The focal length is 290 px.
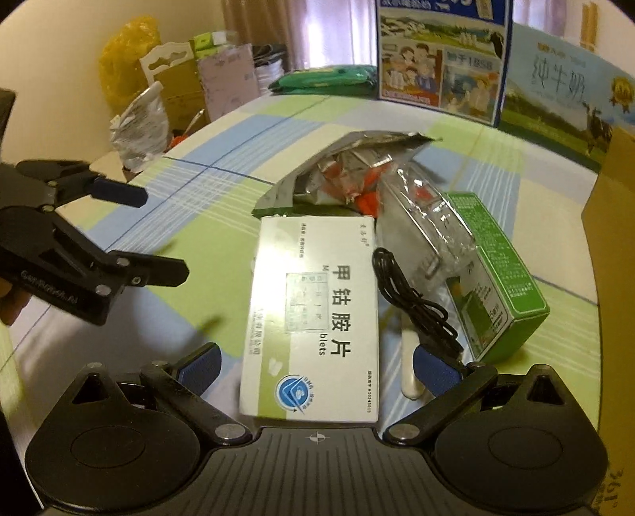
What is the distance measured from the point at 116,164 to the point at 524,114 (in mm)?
1499

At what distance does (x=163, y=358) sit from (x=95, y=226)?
248 mm

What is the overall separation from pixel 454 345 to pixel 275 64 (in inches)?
59.89

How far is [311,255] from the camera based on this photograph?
16.9 cm

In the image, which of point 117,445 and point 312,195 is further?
point 312,195

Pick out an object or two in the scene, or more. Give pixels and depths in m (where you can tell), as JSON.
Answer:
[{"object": "green box", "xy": [500, 270], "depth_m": 0.143}, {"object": "black cable", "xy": [417, 305]}, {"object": "white medicine box", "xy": [313, 310], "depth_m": 0.155}, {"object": "clear plastic pack", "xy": [420, 210]}, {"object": "silver foil pouch", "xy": [349, 158], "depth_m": 0.245}]

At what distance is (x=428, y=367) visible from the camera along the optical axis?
11.5 cm

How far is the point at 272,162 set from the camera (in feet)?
1.13

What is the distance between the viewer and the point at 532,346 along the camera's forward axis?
0.17 meters

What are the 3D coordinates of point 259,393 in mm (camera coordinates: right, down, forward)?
(-28, 59, 140)

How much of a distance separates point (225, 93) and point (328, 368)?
1.24 metres

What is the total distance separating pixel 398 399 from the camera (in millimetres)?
158

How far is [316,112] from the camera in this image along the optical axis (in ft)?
1.45

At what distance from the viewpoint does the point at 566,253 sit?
213 mm

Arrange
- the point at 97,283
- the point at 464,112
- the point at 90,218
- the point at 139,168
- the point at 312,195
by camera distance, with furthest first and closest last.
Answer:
the point at 139,168 > the point at 464,112 > the point at 90,218 > the point at 312,195 > the point at 97,283

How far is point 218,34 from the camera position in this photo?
96.5 centimetres

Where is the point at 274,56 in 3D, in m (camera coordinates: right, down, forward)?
(-0.206, -1.066, 1.160)

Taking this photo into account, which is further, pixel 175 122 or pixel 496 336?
pixel 175 122
